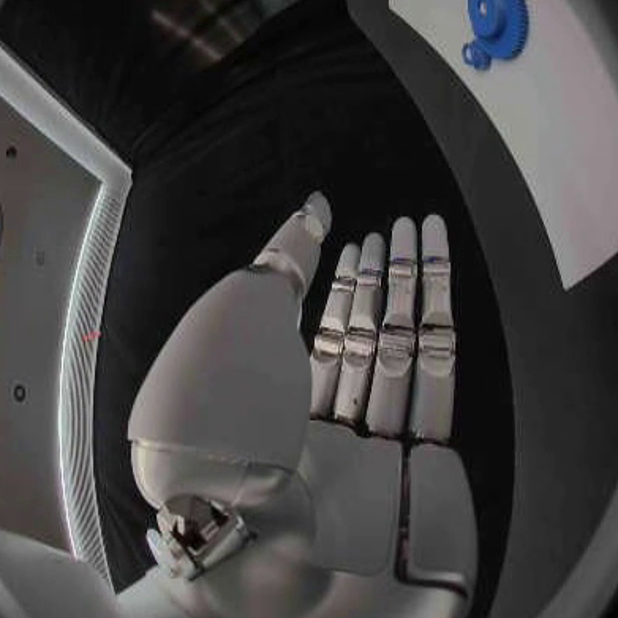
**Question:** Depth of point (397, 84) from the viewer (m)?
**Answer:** roughly 0.678 metres

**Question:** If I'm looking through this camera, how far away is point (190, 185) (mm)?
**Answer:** roughly 941 millimetres

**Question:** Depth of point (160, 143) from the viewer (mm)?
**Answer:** roughly 1143 millimetres

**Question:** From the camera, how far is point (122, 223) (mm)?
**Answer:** roughly 1147 millimetres

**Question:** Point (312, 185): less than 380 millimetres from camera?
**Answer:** no

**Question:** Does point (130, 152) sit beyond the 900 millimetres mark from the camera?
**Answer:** yes

